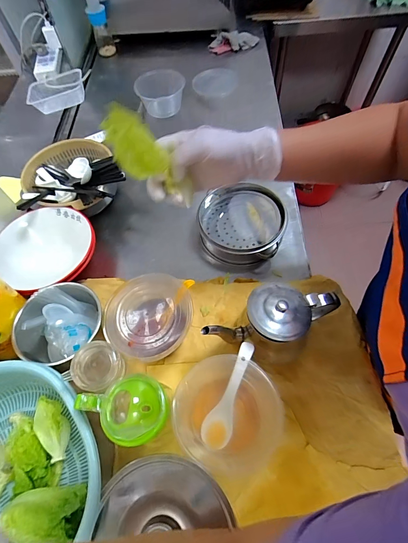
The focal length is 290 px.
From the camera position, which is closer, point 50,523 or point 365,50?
point 50,523

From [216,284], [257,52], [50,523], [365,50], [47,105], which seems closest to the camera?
[50,523]

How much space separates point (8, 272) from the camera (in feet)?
2.025

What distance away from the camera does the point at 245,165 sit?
1.177 ft

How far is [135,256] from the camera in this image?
26.37 inches

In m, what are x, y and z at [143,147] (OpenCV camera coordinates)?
(-0.065, -0.133, 0.316)

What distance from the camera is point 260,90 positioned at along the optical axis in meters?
1.021

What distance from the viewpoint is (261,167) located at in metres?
0.369

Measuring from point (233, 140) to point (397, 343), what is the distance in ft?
0.906

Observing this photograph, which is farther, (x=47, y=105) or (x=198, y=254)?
(x=47, y=105)

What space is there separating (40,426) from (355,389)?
0.494 meters

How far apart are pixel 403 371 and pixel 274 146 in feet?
0.906

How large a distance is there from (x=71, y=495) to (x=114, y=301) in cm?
26.3

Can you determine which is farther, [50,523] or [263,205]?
[263,205]

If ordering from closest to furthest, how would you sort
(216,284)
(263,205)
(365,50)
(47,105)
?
(216,284) → (263,205) → (47,105) → (365,50)

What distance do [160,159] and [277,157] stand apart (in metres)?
0.147

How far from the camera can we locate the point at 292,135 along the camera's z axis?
0.368 meters

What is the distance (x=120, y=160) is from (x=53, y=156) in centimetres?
56.8

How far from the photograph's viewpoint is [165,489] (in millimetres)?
368

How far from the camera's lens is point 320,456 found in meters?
0.443

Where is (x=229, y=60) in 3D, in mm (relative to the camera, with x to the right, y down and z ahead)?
(95, -796, 1107)

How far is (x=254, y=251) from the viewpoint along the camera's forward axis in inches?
23.18

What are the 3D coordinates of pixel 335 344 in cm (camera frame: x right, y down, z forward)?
(23.1, 12.8, 51.5)
